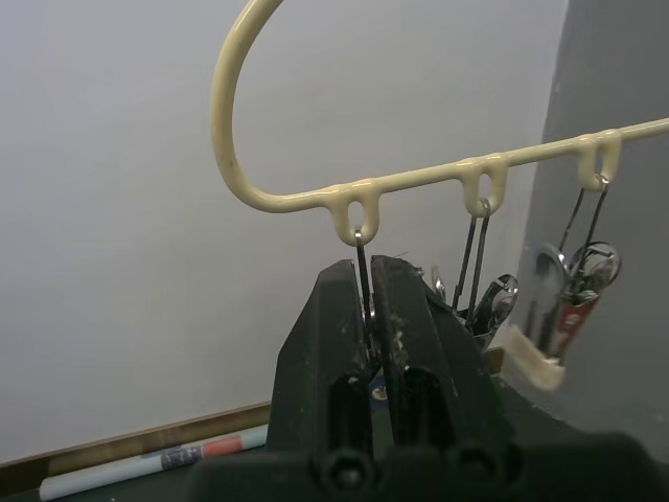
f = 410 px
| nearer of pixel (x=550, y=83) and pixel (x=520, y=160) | pixel (x=520, y=160) |
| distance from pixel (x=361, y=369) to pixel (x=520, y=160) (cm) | 11.2 |
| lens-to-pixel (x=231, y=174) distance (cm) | 12.3 |
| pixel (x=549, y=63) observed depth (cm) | 82.0 |
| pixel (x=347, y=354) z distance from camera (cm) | 6.8 |
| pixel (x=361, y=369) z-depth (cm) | 6.6 |
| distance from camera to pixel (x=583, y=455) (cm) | 4.9 |
